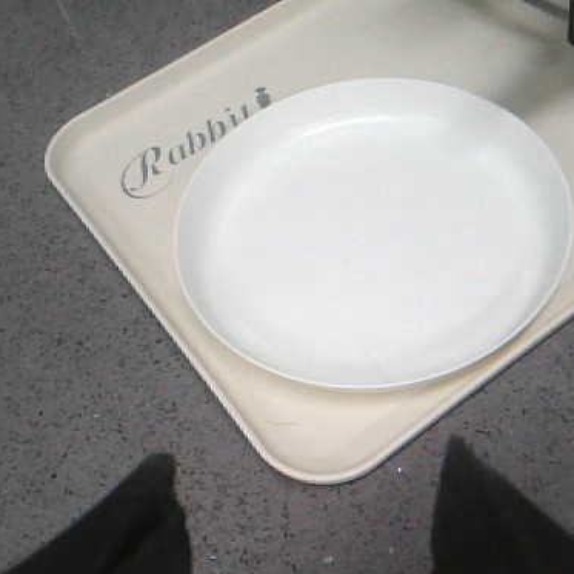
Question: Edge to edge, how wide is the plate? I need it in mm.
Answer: 181 millimeters

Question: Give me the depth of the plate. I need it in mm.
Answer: 364 millimeters

